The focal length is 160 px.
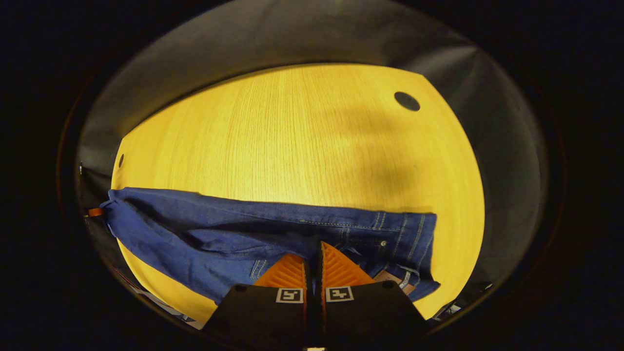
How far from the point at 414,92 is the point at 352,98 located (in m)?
0.164

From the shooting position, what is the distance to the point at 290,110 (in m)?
0.223

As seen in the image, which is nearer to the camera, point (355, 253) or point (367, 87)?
point (355, 253)

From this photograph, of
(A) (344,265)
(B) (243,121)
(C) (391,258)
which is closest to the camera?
(A) (344,265)

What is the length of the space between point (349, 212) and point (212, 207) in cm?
17.5

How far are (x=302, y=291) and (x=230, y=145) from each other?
0.760 ft

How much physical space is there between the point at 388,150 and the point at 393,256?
162mm

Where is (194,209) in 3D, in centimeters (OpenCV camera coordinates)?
(-17.1, 5.0, 17.4)

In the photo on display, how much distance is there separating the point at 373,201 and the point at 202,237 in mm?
234

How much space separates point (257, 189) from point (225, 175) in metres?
0.057

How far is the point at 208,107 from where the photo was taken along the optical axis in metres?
0.242

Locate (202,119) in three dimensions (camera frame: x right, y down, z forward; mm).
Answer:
(-222, -137, 234)

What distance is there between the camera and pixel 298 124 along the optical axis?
0.709 feet

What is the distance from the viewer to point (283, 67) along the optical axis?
26.7 centimetres

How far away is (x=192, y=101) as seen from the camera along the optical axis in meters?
0.256

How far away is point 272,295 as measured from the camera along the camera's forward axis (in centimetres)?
5.9

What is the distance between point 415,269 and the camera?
0.140 metres

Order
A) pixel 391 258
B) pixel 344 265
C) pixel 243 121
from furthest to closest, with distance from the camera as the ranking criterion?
pixel 243 121 > pixel 391 258 > pixel 344 265

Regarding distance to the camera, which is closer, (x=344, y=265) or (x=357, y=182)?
(x=344, y=265)

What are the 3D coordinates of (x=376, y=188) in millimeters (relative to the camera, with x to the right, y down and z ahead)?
(83, 13, 192)

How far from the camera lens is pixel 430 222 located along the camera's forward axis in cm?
15.6

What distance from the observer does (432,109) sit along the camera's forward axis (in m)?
0.223

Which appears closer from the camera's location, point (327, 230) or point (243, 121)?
point (327, 230)
